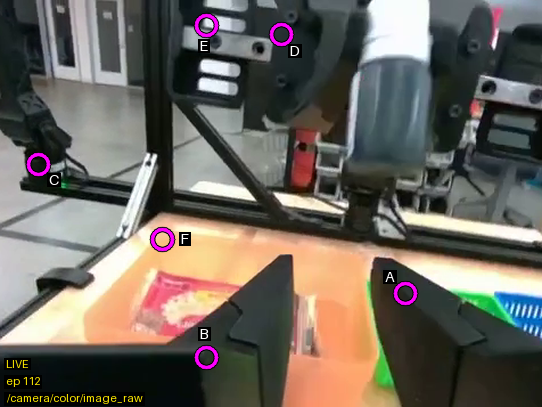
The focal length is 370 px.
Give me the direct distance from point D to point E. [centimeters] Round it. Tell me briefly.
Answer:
Best guess: 4 cm.
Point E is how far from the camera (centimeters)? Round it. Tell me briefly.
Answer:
Depth: 17 cm.
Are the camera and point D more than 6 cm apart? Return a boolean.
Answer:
True
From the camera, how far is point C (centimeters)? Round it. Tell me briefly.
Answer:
Roughly 70 cm.
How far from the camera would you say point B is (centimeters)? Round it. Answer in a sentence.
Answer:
I'd estimate 4 cm.
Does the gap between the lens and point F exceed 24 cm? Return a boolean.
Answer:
True
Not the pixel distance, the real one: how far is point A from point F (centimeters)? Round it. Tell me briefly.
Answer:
About 42 cm.
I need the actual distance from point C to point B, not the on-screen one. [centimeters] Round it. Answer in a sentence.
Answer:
It comes to 79 cm.
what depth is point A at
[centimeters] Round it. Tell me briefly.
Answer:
Roughly 8 cm.
